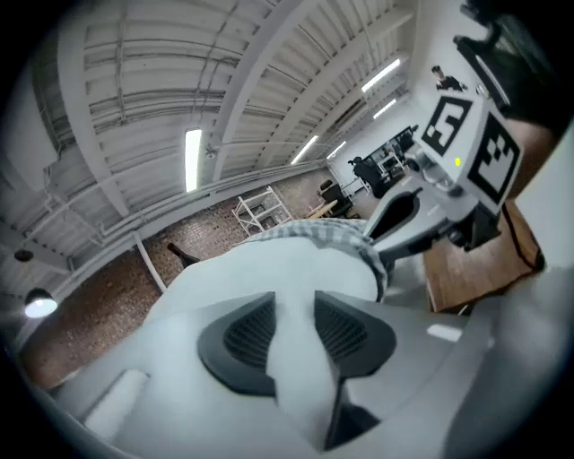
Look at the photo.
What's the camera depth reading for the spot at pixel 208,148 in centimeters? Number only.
172
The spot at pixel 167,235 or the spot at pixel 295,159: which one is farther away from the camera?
spot at pixel 295,159
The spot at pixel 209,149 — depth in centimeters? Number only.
171
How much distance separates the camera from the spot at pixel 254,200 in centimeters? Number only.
314
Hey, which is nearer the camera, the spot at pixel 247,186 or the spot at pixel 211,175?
spot at pixel 211,175
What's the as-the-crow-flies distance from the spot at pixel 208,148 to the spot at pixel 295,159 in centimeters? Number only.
277
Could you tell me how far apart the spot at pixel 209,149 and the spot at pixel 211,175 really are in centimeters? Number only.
95
